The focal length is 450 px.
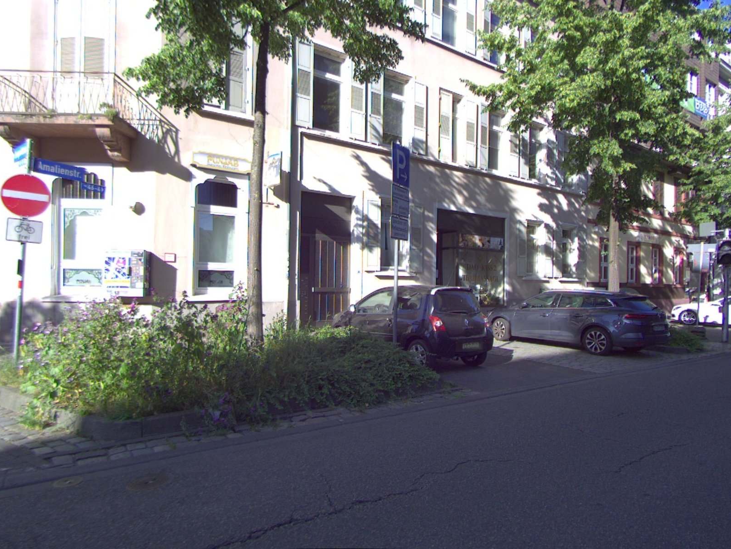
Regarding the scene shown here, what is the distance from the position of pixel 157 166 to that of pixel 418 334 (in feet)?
23.6

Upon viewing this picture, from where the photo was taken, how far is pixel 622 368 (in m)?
8.69

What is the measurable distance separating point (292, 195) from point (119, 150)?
440 cm

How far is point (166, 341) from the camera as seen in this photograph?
16.4ft

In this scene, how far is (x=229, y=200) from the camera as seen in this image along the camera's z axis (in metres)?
11.7

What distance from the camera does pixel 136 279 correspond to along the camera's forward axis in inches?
388

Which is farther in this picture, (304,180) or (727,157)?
(727,157)

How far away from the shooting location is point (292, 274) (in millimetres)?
12588

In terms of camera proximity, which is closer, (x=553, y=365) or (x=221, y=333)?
(x=221, y=333)

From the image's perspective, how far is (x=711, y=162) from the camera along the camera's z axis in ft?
71.8

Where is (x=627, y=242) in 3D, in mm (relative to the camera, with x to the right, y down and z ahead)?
(13979, -1637, 24713)

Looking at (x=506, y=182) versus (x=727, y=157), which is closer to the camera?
(x=506, y=182)

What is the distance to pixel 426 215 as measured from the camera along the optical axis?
15734 mm

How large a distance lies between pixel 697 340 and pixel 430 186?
8727 mm

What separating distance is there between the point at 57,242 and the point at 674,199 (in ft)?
85.2

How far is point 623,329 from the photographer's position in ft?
33.9

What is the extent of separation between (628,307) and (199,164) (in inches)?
417

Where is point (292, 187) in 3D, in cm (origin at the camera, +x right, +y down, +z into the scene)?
(-207, -233, 1255)

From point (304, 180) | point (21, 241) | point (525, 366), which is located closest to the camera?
point (525, 366)

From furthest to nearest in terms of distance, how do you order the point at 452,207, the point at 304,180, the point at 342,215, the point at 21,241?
the point at 452,207
the point at 342,215
the point at 304,180
the point at 21,241

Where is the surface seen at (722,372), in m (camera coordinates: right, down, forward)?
(6.49, 1.72, 8.51)

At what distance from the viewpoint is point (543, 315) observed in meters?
11.8

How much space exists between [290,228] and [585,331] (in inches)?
313
